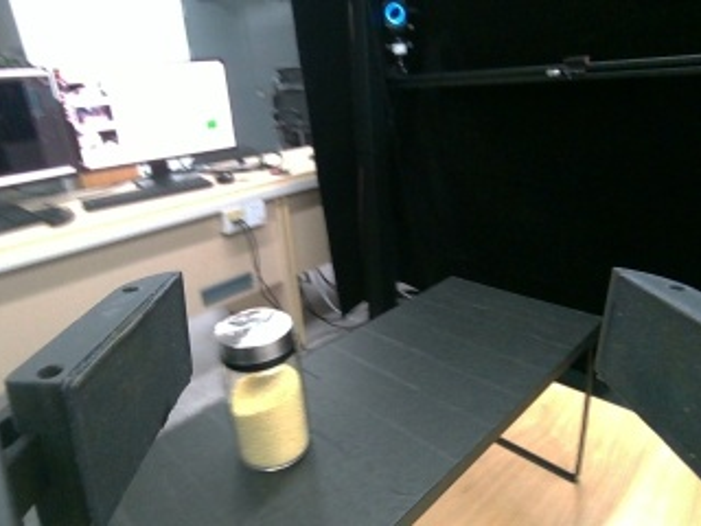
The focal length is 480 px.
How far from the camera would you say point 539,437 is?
1.984ft

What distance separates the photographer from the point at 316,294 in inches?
91.43

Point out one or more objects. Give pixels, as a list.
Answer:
- jar [261,389]

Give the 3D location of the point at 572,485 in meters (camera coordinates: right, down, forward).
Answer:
(0.250, 0.250, 0.535)

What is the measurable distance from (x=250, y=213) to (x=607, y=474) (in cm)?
139.2

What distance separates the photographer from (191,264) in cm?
162.2

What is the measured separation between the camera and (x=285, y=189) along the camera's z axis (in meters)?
1.759

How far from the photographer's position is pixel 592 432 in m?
0.605

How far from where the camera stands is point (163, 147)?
170.6 cm

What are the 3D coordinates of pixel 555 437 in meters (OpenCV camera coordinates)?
(0.259, 0.220, 0.603)

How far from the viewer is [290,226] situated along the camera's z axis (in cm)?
183.3

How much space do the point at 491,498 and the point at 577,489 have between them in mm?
95

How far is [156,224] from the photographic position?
1.473 metres

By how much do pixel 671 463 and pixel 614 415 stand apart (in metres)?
0.089

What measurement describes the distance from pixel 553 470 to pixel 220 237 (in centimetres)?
135.0
